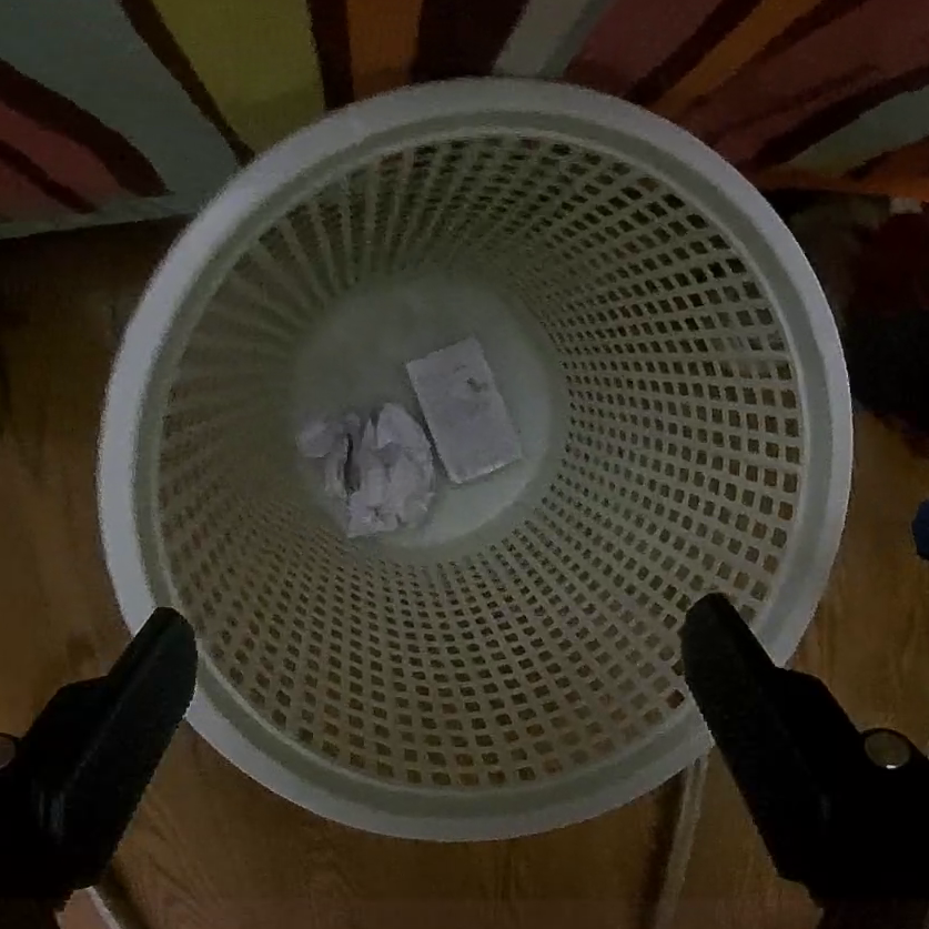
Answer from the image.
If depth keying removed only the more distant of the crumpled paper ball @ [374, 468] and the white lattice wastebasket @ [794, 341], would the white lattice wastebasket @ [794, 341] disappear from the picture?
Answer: no
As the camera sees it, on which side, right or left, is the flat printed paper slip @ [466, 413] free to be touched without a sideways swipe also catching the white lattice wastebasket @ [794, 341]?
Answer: left
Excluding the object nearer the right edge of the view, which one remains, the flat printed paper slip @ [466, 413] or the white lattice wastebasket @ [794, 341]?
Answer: the flat printed paper slip
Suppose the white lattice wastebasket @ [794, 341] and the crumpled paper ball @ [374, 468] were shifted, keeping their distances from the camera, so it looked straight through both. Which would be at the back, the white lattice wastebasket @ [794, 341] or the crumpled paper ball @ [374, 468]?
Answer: the crumpled paper ball
